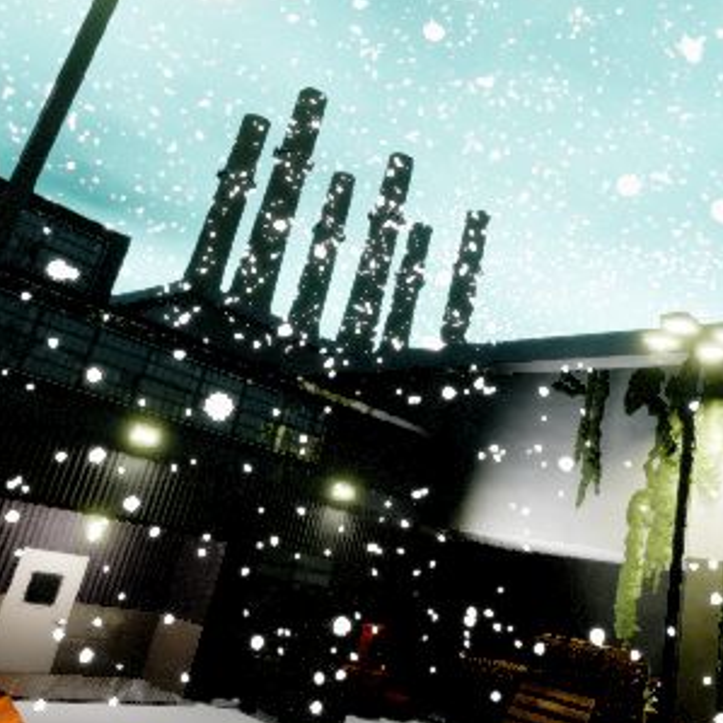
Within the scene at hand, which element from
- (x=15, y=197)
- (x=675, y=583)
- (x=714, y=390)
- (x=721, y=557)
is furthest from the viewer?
(x=714, y=390)

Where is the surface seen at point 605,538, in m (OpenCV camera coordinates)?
(6.56, 4.67, 20.11)

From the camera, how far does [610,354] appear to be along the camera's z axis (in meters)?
20.6

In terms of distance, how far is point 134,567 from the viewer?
20.7m

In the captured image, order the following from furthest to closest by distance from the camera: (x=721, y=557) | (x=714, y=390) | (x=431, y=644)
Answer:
1. (x=431, y=644)
2. (x=714, y=390)
3. (x=721, y=557)

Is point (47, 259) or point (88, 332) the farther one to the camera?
point (47, 259)

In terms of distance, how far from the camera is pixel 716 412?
18.2m

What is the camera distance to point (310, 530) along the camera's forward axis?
21.6 meters

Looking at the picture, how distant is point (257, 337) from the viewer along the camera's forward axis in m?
45.5

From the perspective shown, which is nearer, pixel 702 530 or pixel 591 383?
pixel 702 530

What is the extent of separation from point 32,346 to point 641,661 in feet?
49.1

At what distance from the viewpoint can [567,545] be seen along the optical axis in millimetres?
21506

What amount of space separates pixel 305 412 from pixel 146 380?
450cm

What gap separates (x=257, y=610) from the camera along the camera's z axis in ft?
67.1

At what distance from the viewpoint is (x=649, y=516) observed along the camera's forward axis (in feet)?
63.3

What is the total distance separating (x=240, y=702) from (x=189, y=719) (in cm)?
193

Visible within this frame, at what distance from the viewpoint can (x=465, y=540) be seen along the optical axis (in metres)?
28.1

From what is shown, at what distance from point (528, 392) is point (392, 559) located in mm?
6342

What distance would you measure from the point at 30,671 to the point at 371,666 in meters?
7.85

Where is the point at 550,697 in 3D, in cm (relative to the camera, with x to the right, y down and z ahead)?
(423, 728, 1706)

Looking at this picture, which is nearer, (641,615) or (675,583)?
(675,583)

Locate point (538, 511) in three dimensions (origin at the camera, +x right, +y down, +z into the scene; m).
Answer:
(5.19, 4.28, 22.04)

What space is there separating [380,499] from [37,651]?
888 centimetres
